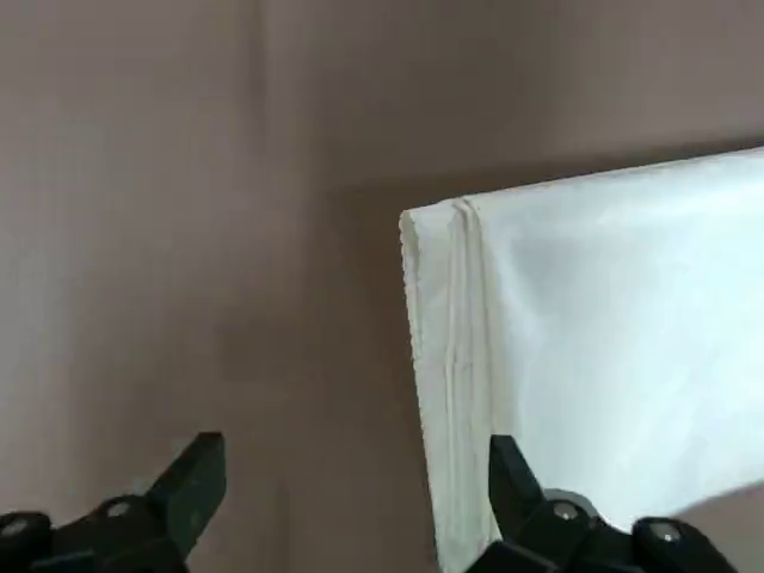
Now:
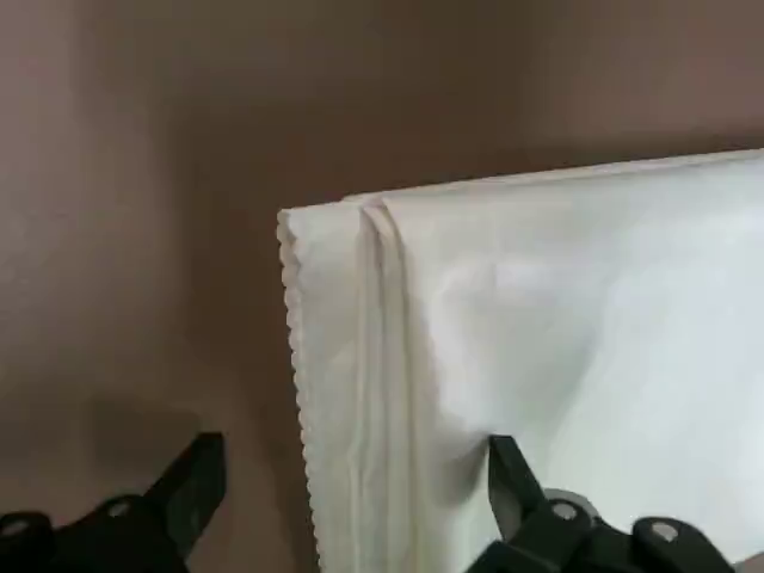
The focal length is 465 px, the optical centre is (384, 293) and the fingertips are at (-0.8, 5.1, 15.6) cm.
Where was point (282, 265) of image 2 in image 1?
[401, 244]
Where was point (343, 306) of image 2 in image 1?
[440, 266]
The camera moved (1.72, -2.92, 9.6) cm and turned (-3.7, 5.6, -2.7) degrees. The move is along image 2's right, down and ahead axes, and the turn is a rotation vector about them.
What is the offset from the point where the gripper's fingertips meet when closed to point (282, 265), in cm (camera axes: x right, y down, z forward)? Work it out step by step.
Same point in image 1: (401, 244)
Lens distortion: small
With the camera's turn undone = (401, 244) rotated by (3.7, -5.6, 2.7) degrees = (358, 213)
Shift in x = 358 - 282 = 76 px
Pixels from centre = 358 - 384 = -26 px
Depth = (focal length * move right - pixels from centre * move ahead) / shift = (465 * 1.72 - (-26) * 9.6) / 76 = (799.8 - (-249.6)) / 76 = 1049.4 / 76 = 13.8 cm
Right of the camera = (x - centre x) * depth / focal length = (282 - 384) * 13.8 / 465 = -3.0 cm
Down from the camera = (y - centre y) * depth / focal length = (265 - 293) * 13.8 / 465 = -0.8 cm
Offset = (right, down, depth) - fingertips = (-3.0, -0.8, 13.8) - (-0.8, 5.1, 15.6) = (-2.2, -5.9, -1.8) cm
Is that point where the fingertips would close? no
